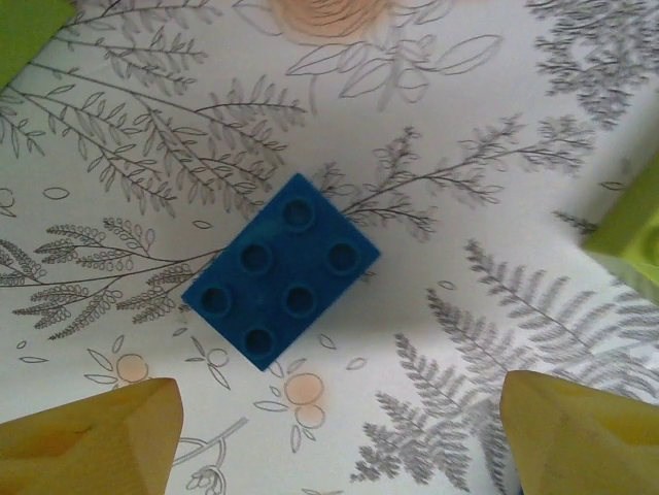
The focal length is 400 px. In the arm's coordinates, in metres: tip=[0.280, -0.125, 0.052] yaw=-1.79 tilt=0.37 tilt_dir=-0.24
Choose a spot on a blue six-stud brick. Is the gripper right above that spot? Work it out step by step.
Blue six-stud brick: at (280, 271)
Going straight down, the gripper lands at: (338, 343)
Offset right in the picture: about -0.015 m
Offset up in the picture: about 0.027 m
Picture right, in the arm's axes = (cos(yaw), sin(yaw)) = (cos(-1.79), sin(-1.79)) = (-0.217, -0.976)
Picture up, in the arm's axes = (-sin(yaw), cos(yaw)) = (0.976, -0.217)
Move = offset right * picture right + offset up * picture up = -0.015 * (-0.217, -0.976) + 0.027 * (0.976, -0.217) = (0.030, 0.009) m
Goal = tip + move = (0.280, -0.125) + (0.030, 0.009) = (0.310, -0.116) m
Length of the move = sqrt(0.030^2 + 0.009^2) = 0.031 m
Lined up (within 0.02 m)? 0.031 >= 0.02, so no
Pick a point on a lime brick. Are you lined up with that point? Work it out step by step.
Lime brick: at (630, 231)
Going straight down, the gripper lands at: (338, 343)
Offset right in the picture: about 0.081 m
Offset up in the picture: about 0.036 m
Picture right, in the arm's axes = (cos(yaw), sin(yaw)) = (cos(-1.79), sin(-1.79)) = (-0.217, -0.976)
Picture up, in the arm's axes = (-sin(yaw), cos(yaw)) = (0.976, -0.217)
Move = offset right * picture right + offset up * picture up = 0.081 * (-0.217, -0.976) + 0.036 * (0.976, -0.217) = (0.018, -0.087) m
Goal = tip + move = (0.280, -0.125) + (0.018, -0.087) = (0.298, -0.212) m
Length of the move = sqrt(0.018^2 + (-0.087)^2) = 0.089 m
Lined up (within 0.02 m)? 0.089 >= 0.02, so no
